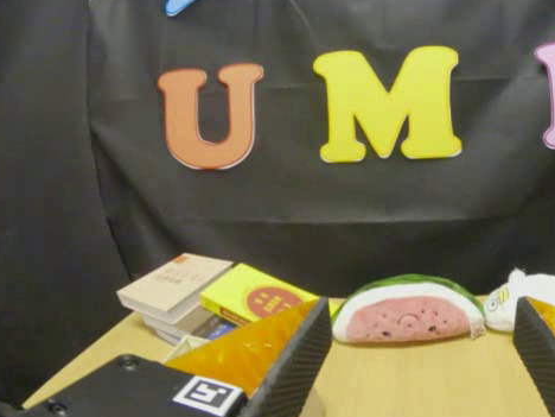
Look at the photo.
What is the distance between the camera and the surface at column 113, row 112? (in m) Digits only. 1.135
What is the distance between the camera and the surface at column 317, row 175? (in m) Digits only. 0.992
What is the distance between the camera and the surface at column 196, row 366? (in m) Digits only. 0.111
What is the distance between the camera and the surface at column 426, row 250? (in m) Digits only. 0.941
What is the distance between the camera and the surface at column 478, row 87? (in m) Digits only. 0.783
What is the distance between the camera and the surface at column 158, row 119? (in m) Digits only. 1.117
